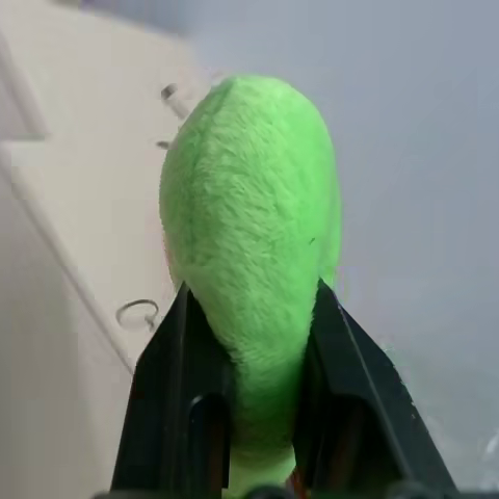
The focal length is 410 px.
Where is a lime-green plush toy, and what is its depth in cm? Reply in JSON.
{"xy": [251, 197], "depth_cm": 5.8}
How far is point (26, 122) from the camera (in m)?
0.254
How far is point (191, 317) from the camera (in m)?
0.065
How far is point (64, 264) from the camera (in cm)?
23.1
